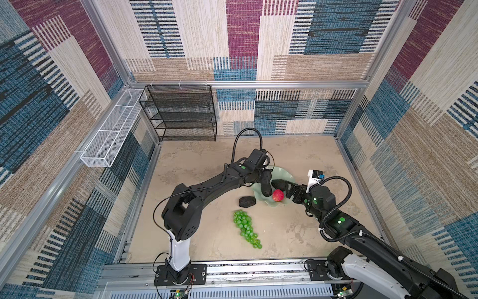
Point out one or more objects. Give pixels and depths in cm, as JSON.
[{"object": "green fake grape bunch", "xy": [242, 220], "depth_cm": 83.9}, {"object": "black wire mesh shelf rack", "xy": [177, 112], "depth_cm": 112.3}, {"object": "aluminium corner frame post", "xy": [351, 112], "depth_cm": 111.0}]
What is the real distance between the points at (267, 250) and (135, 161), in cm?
80.8
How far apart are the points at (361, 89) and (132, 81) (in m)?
1.170
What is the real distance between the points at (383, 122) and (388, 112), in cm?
5.1
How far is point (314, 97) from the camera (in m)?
1.063
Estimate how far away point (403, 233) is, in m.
0.787
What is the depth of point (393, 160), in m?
0.828
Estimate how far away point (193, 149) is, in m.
1.179
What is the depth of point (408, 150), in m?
0.746
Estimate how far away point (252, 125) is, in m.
1.223
